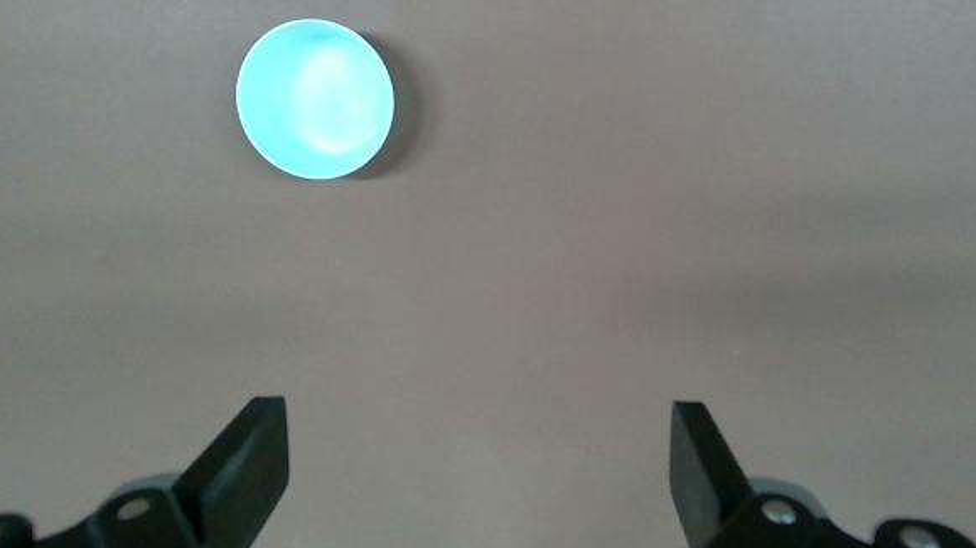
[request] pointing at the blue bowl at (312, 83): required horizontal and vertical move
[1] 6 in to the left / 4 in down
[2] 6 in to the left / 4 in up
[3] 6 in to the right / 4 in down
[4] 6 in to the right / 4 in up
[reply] [2]
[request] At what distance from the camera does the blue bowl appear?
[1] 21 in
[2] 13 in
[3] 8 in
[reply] [1]
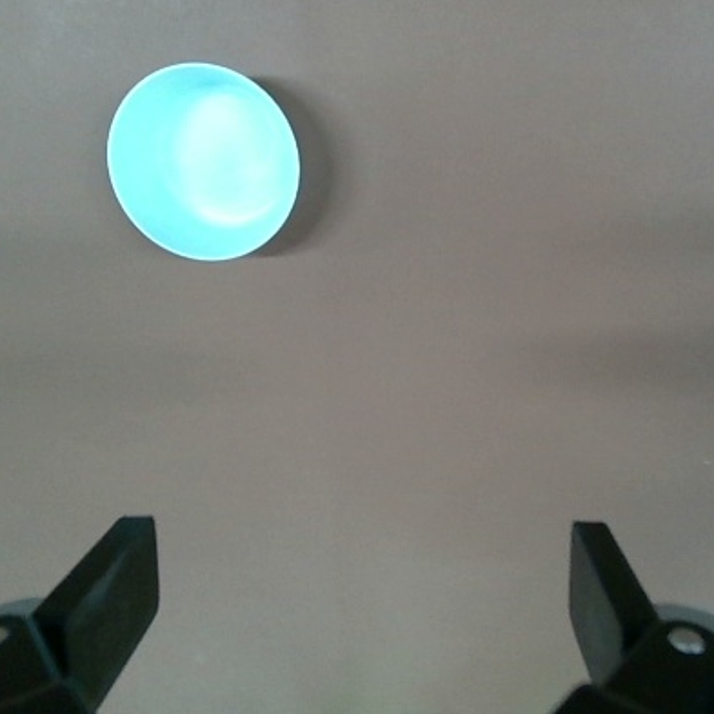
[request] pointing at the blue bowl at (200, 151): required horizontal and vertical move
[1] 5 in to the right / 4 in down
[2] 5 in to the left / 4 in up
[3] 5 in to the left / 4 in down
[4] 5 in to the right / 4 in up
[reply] [2]
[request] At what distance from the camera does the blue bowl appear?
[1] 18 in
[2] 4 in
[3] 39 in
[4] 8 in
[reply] [1]
